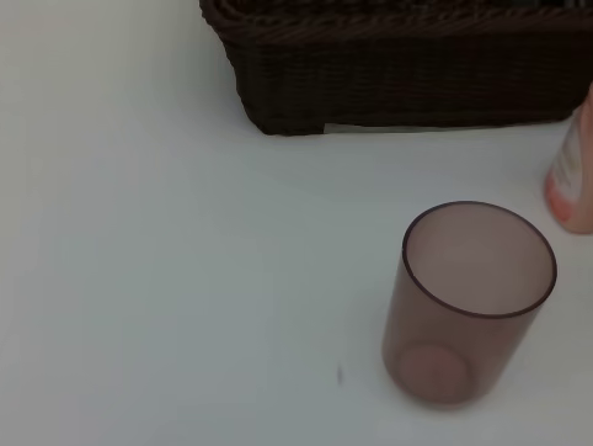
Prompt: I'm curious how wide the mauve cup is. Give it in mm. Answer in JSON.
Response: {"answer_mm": 62}

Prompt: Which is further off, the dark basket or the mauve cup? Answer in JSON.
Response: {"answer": "dark basket"}

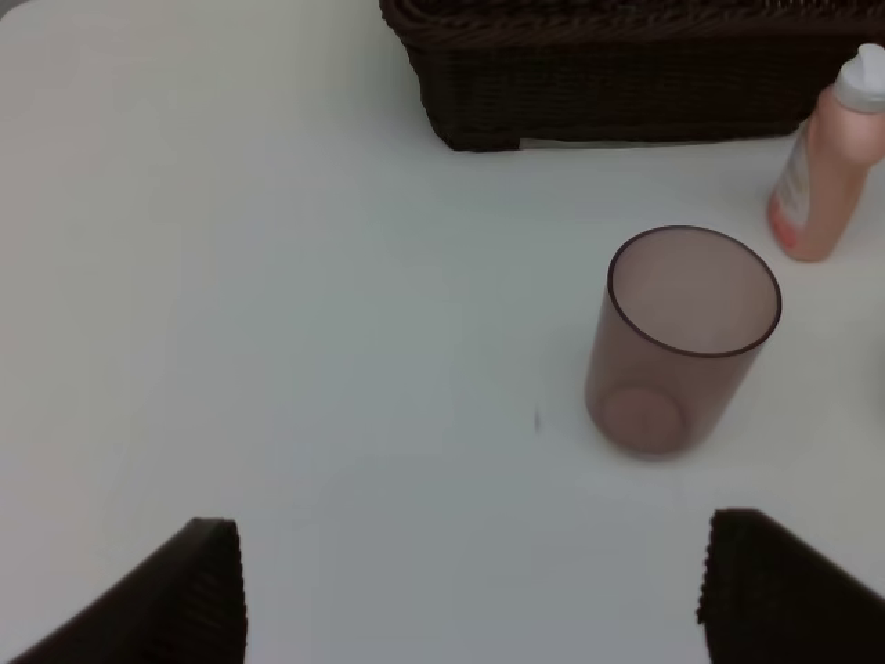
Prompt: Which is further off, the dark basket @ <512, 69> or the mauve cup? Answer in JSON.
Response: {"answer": "dark basket"}

